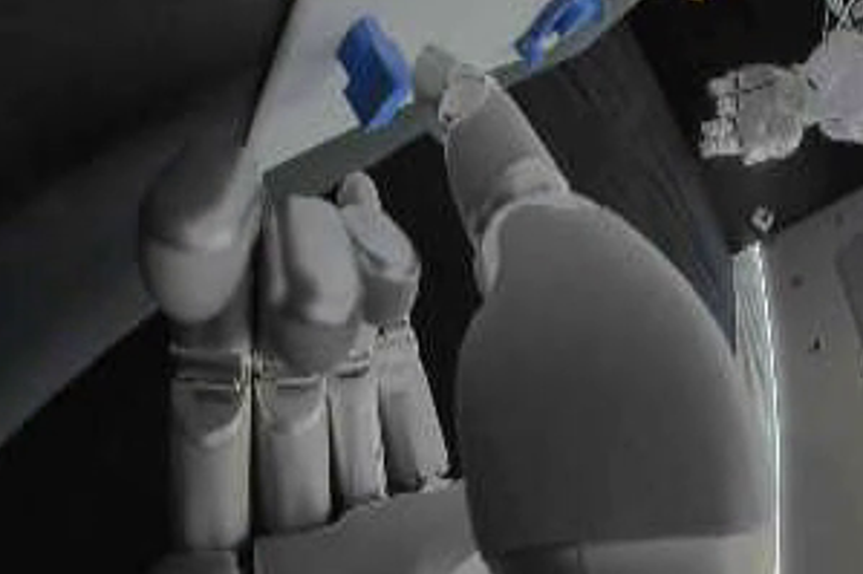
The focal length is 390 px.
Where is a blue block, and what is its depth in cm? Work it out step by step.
Pixel: (376, 73)
Opposite edges: (346, 84), (403, 56)
Apparent span = sqrt((403 - 346)^2 + (84 - 56)^2) = 64 px
Actual span: about 2.0 cm
Distance = focal length * actual span / apparent span = 390 * 2.0 / 64 = 12.2 cm
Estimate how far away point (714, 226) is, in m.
2.358
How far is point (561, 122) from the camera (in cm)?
129.9
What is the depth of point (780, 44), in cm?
185.0
